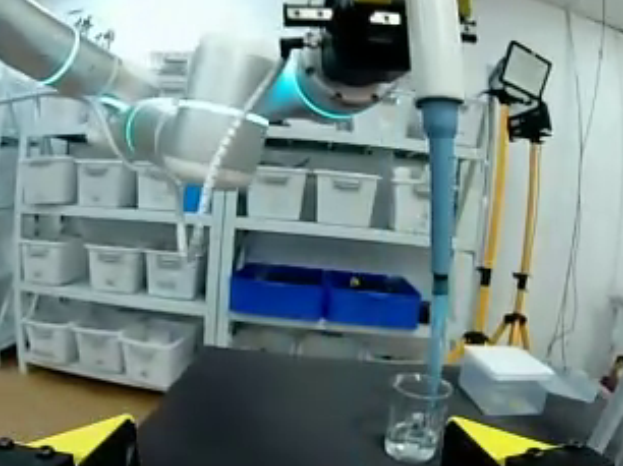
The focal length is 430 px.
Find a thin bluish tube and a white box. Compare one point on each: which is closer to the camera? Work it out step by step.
Thin bluish tube: at (436, 110), depth ≈ 17.6 cm
White box: at (347, 194), depth ≈ 183.7 cm
Compare the depths: 17.6 < 183.7
Closer to the camera: thin bluish tube
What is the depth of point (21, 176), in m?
1.855
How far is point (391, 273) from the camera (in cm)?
240.8
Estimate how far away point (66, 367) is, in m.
2.031
